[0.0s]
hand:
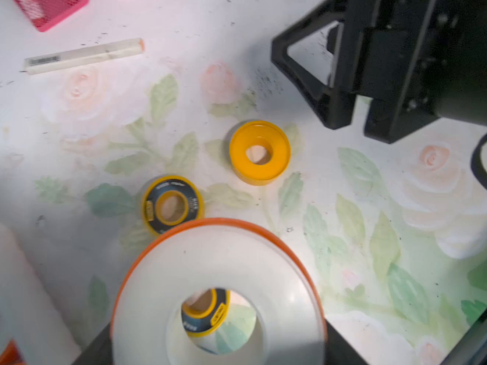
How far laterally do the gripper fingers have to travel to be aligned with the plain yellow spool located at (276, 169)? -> Right 55 mm
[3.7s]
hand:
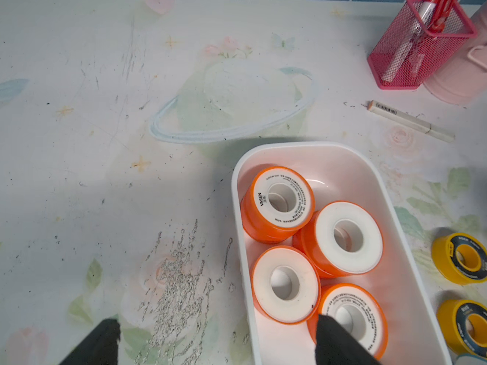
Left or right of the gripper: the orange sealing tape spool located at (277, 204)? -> Right
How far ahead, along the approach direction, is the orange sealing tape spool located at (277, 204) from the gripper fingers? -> 177 mm
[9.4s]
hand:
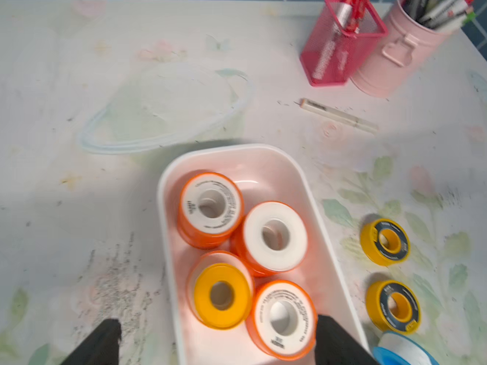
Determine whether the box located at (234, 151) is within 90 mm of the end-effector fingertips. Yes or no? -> No
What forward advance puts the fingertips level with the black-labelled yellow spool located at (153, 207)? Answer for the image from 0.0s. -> 121 mm
